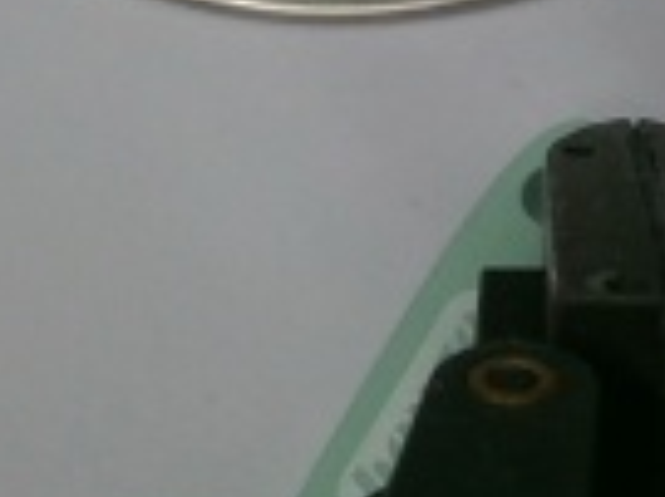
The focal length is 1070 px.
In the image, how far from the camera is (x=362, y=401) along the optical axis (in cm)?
11.5

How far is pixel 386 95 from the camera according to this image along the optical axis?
0.12m

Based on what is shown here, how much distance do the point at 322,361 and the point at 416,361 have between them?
12mm

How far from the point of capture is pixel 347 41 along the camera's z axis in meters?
0.13

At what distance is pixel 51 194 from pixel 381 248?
4.0cm

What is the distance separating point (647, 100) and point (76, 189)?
0.220 feet

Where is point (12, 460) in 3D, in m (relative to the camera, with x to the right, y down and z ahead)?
(-0.033, 0.022, 0.126)

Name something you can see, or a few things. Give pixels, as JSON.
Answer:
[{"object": "green handle", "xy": [460, 317]}]

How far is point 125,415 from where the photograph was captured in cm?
12.4

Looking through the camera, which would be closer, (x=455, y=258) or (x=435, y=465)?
(x=435, y=465)

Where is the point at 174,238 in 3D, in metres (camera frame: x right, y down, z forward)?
(-0.017, -0.001, 0.128)

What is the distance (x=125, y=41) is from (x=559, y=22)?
5.3cm

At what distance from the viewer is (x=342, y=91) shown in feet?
0.41

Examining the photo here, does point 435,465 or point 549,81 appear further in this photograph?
point 549,81

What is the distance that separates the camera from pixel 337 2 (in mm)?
127

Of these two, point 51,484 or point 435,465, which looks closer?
point 435,465

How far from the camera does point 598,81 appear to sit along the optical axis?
119 mm

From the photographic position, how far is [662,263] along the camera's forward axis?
0.07 metres
